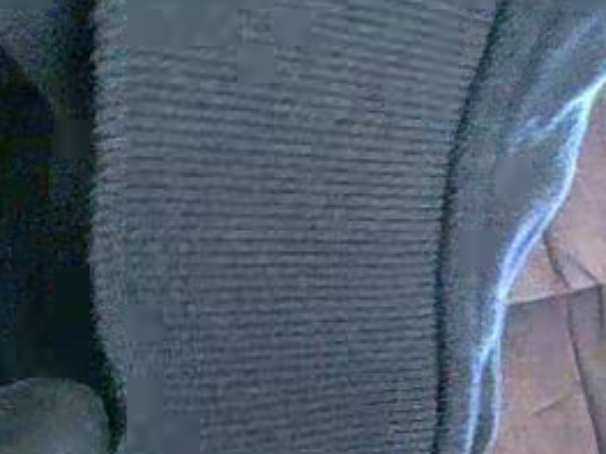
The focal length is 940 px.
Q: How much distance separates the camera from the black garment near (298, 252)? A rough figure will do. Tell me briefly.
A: I'd estimate 101 mm.
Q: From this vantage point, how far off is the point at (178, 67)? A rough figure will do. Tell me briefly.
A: Maybe 89 mm.
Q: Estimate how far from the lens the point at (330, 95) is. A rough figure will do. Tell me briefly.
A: It's about 96 mm away.
